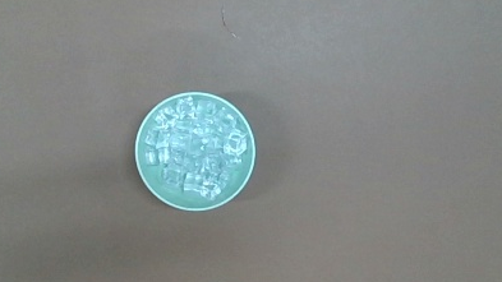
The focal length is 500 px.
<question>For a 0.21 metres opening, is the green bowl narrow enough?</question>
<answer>Yes.</answer>
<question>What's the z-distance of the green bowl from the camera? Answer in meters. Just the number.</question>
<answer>0.566</answer>
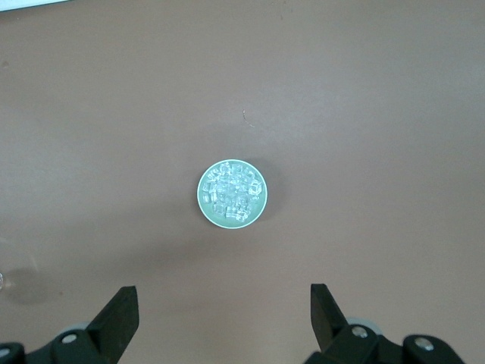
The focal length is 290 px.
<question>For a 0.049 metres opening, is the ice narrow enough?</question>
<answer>No.</answer>
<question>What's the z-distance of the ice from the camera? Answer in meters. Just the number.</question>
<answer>0.584</answer>
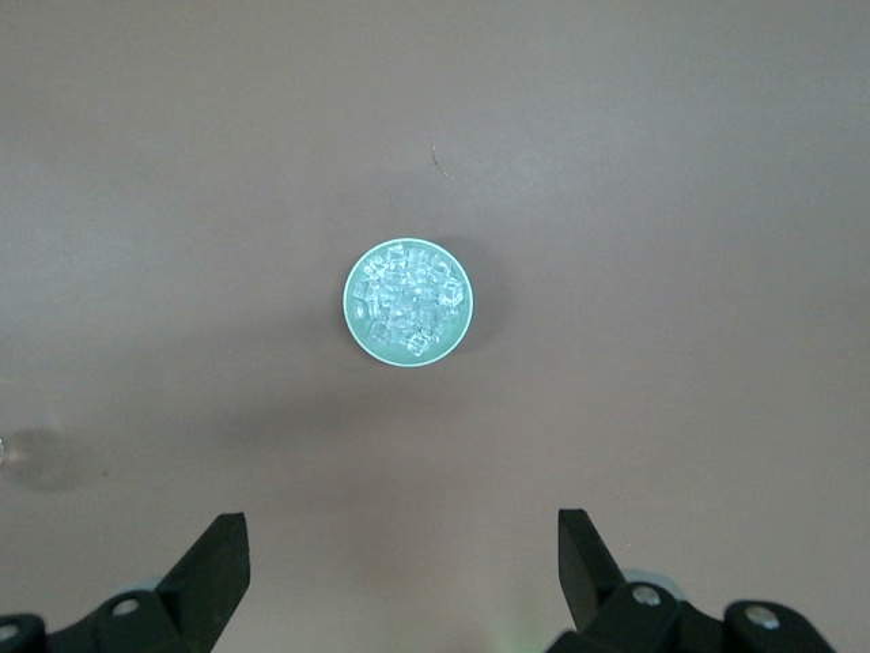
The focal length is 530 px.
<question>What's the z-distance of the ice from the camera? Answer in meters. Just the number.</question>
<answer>0.566</answer>
